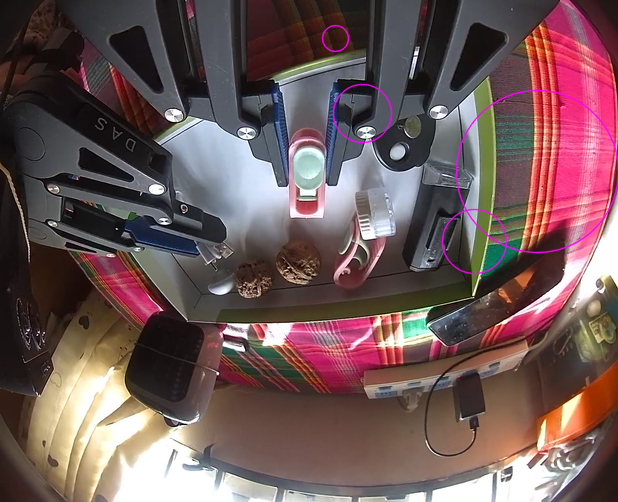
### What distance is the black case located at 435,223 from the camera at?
About 4.5 inches.

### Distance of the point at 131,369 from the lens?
About 7.4 inches.

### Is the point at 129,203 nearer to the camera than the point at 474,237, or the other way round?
The point at 129,203.

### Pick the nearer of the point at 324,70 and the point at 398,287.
The point at 324,70.

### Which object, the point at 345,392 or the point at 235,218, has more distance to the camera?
The point at 345,392.

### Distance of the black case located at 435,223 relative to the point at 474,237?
About 1.3 inches.

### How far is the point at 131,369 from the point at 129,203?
About 9.3 inches.

